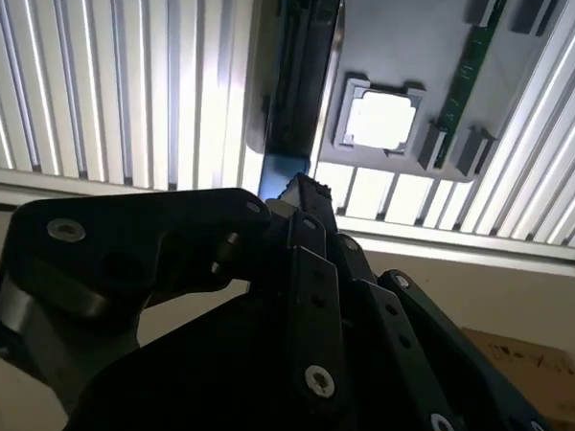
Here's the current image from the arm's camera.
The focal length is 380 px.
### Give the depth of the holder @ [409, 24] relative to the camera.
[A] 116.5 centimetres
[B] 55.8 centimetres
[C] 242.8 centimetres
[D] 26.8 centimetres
[D] 26.8 centimetres

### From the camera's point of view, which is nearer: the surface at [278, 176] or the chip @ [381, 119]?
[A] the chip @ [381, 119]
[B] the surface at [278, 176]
[B] the surface at [278, 176]

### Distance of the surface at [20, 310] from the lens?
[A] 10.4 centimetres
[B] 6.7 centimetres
[B] 6.7 centimetres

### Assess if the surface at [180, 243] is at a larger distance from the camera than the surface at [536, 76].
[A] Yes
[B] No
[B] No

